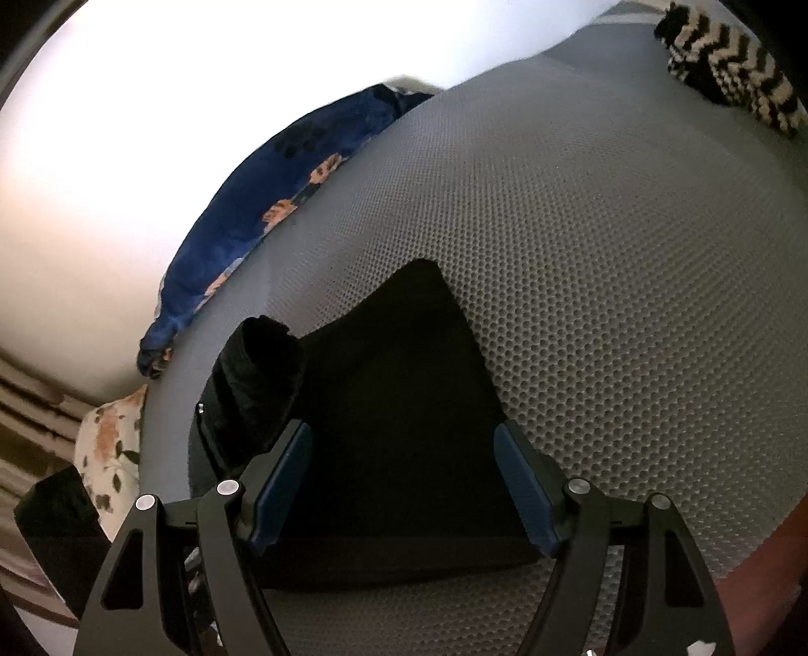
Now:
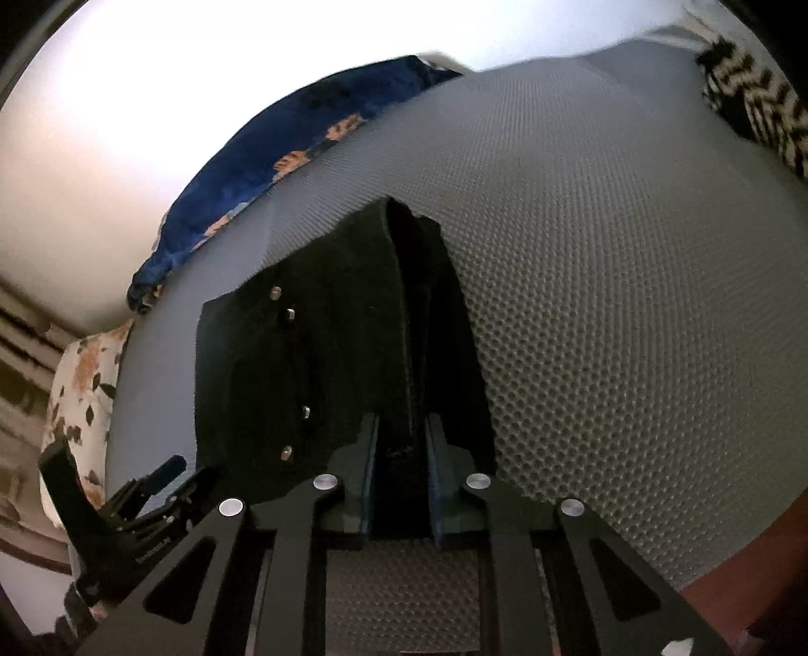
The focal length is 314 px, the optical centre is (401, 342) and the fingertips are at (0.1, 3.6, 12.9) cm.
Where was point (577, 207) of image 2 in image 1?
[565, 213]
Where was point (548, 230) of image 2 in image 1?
[541, 245]
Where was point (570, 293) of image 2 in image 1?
[573, 311]
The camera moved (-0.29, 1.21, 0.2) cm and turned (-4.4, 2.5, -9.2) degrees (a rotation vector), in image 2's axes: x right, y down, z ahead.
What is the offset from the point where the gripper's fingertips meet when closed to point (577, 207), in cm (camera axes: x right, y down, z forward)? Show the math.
Same point in image 1: (565, 213)
Lens distortion: too large to triangulate
Depth ≈ 17.7 cm
Right of the camera ≈ 12.2 cm
Down from the camera ≈ -9.4 cm
From the fingertips = (right, down, depth) − fingertips = (12.2, -9.4, 17.7) − (0.1, 3.6, 12.9) = (12.1, -13.0, 4.8) cm
Between the fingers? no
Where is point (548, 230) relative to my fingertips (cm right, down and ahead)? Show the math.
Same point in image 1: (541, 245)
Lens distortion: too large to triangulate
Depth ≈ 18.1 cm
Right of the camera ≈ 9.7 cm
Down from the camera ≈ -7.4 cm
From the fingertips = (right, down, depth) − fingertips = (9.7, -7.4, 18.1) − (0.1, 3.6, 12.9) = (9.6, -11.0, 5.2) cm
Between the fingers? no
